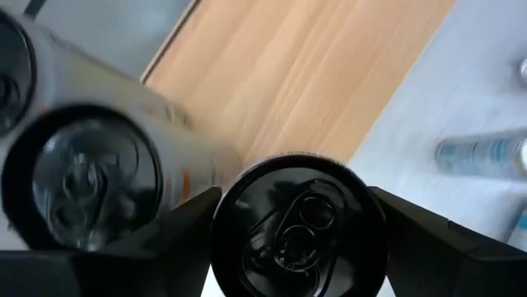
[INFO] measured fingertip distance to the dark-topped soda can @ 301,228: 22 millimetres
